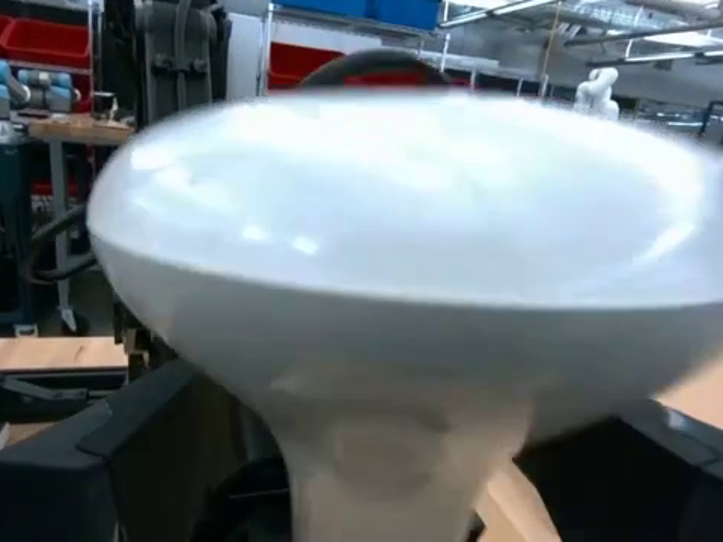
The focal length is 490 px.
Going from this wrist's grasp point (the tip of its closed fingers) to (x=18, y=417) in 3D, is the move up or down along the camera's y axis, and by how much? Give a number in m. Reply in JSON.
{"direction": "down", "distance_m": 0.122}

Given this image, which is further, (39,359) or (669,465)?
(39,359)

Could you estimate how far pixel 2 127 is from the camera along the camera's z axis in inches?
75.05

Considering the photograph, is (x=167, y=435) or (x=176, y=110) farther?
(x=176, y=110)

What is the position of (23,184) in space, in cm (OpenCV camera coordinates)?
(-140.9, -36.1, 190.6)

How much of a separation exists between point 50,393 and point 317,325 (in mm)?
518

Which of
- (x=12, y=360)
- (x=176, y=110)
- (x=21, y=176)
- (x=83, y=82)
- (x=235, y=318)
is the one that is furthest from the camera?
(x=83, y=82)

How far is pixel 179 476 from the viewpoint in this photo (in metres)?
0.074

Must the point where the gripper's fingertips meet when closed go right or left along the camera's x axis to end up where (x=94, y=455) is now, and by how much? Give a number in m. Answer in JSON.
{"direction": "left", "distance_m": 0.033}

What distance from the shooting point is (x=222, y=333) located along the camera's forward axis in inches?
2.15

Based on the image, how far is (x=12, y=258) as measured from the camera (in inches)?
78.46

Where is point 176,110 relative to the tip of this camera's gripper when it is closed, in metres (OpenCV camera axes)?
(-0.123, -0.124, 0.201)

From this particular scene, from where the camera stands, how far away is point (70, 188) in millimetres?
2115

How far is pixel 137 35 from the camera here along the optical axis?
306mm

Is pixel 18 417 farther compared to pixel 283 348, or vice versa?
pixel 18 417

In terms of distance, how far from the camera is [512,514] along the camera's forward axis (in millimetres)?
435

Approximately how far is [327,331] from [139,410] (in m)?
0.035

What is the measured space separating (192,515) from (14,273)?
7.941 feet

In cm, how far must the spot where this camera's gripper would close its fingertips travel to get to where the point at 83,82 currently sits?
380.7

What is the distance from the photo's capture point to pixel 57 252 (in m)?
2.053

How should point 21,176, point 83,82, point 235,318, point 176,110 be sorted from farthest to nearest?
point 83,82 → point 21,176 → point 176,110 → point 235,318

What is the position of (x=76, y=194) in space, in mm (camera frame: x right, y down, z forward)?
(-1347, -359, 2183)

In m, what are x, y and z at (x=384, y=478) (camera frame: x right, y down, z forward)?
(0.003, 0.031, 0.074)

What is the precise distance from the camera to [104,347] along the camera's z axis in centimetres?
58.9

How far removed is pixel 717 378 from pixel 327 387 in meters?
0.871

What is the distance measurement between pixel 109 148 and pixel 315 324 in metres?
2.551

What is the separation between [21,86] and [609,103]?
10.080 feet
